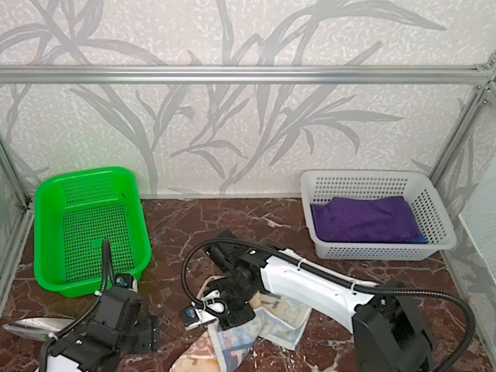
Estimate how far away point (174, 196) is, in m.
1.258
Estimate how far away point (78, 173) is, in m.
1.196
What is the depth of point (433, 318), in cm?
99.5
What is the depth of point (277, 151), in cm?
117.1
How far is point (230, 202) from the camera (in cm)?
124.2
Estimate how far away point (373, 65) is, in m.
0.981
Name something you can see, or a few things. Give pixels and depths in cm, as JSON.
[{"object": "purple towel", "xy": [386, 218], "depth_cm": 115.2}, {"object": "white plastic basket", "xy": [415, 186], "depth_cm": 117.1}]
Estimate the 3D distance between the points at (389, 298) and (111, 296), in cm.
40.6
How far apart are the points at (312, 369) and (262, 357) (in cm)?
10.9
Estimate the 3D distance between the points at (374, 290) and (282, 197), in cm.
70.7
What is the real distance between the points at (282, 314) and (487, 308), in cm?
50.3
